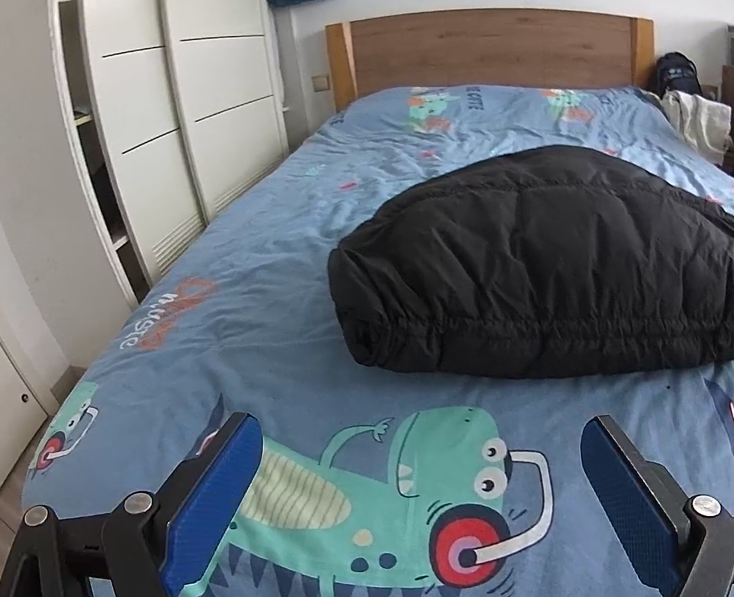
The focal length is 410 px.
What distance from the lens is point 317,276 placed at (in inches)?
25.17

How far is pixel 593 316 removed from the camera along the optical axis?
32.4 centimetres

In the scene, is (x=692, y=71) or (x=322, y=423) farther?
(x=692, y=71)

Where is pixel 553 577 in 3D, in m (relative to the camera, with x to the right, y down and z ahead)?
(0.131, 0.210, 0.232)

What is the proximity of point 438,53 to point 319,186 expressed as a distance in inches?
44.89

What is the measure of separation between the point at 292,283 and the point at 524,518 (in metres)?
0.475

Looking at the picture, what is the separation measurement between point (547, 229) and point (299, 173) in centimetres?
96.6

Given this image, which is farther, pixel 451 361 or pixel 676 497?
pixel 451 361

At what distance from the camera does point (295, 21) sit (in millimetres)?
1755

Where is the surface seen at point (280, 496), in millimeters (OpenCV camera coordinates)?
(-83, 177, 338)

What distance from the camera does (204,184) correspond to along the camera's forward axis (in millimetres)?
1347

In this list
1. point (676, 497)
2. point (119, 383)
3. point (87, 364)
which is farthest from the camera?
point (87, 364)

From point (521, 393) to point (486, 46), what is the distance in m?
1.777

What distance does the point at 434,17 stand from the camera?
5.154 feet

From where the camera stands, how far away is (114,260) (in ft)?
3.060

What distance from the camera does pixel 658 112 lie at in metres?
1.255

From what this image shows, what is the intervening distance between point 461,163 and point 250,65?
1.126 metres

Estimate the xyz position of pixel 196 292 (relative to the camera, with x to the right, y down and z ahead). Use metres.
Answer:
(-0.303, -0.010, 0.685)

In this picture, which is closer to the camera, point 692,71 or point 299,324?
point 299,324

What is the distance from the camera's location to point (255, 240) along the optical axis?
31.28 inches

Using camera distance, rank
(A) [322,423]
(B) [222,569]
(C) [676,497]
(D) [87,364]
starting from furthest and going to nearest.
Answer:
(D) [87,364]
(A) [322,423]
(B) [222,569]
(C) [676,497]

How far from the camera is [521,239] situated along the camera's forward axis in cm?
36.2

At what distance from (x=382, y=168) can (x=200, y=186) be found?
67.8 centimetres
